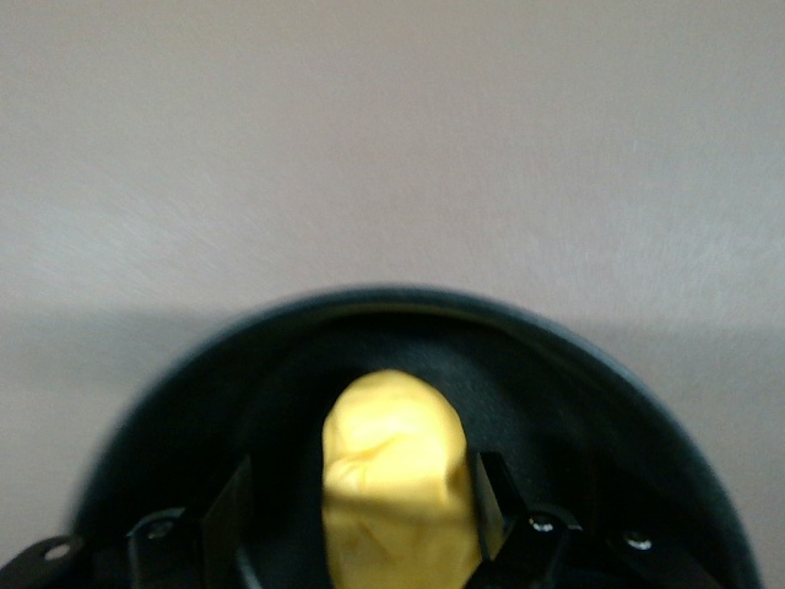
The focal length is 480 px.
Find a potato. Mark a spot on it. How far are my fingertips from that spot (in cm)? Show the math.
Where the fingertips would meet: pixel (364, 469), depth ≈ 16.4 cm
Potato: pixel (395, 474), depth ≈ 14.6 cm
Ahead = object depth − fingertip depth = 14.6 − 16.4 = -1.8 cm
Right of the fingertips ≈ 1.1 cm
Down from the fingertips ≈ -0.5 cm
Distance = √(ahead² + right² + down²) = √((-1.8)² + 1.1² + (-0.5)²) = 2.2 cm
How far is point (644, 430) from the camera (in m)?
0.126
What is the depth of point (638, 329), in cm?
19.1
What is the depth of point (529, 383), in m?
0.186
